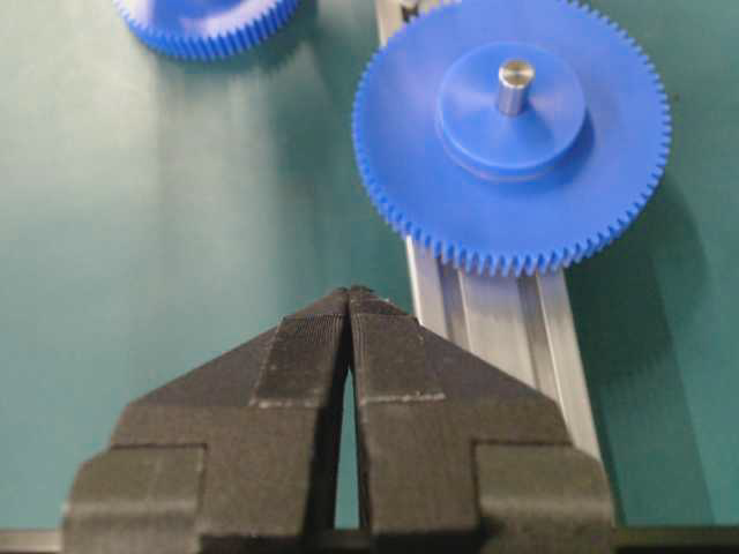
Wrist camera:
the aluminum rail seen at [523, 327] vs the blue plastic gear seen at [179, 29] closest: the aluminum rail
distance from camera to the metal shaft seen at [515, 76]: 25.8 cm
